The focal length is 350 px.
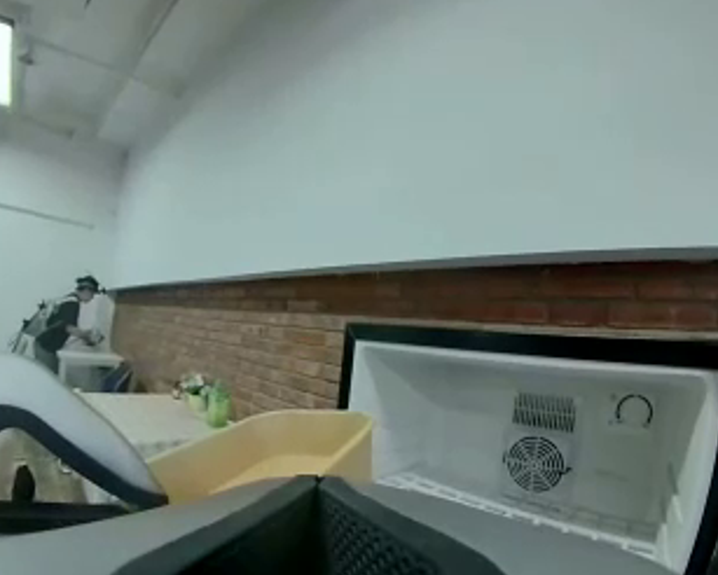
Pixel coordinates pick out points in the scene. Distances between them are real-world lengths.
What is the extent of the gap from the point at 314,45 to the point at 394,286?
1159 mm

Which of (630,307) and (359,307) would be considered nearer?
(630,307)

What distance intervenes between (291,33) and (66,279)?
11.538ft

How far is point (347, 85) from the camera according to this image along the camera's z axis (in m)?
1.203

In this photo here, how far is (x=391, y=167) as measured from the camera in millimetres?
1015

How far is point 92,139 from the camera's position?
131.92 inches

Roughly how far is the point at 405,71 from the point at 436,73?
125 mm

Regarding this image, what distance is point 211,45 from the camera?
85.84 inches

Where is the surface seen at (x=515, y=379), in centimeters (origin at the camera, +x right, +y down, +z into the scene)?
(23.8, 13.8, 50.4)

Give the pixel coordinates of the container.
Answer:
(265, 449)

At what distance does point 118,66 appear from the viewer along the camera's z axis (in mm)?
2339

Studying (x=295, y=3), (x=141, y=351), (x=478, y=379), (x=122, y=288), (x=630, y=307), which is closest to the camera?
(x=478, y=379)

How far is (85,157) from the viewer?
330.2 centimetres

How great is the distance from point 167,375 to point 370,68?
2.160 m

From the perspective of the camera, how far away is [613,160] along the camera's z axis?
63.0 centimetres

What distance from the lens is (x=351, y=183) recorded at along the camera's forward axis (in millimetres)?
1114

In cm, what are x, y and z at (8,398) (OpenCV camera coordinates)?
(-13.6, 4.2, 9.6)

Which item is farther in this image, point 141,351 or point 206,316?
point 141,351
